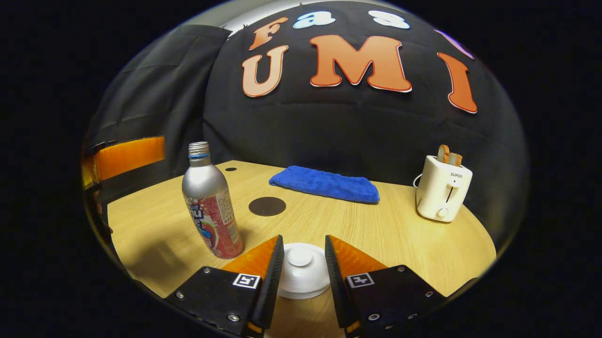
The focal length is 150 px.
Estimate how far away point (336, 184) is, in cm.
45.1
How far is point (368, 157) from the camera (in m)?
0.487
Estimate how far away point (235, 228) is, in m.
0.185
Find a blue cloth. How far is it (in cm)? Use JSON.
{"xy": [324, 184], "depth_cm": 46.0}
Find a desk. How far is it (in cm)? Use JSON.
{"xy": [376, 234], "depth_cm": 24.8}
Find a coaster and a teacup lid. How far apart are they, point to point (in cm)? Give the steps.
Coaster: at (267, 206), depth ≈ 35.2 cm
Teacup lid: at (301, 275), depth ≈ 11.2 cm
Offset across the image ≈ 8.6 cm
Depth offset = 35.2 - 11.2 = 24.0 cm
Straight-line distance = √(offset across the image² + depth offset²) = √(8.6² + 24.0²) = 25.5 cm
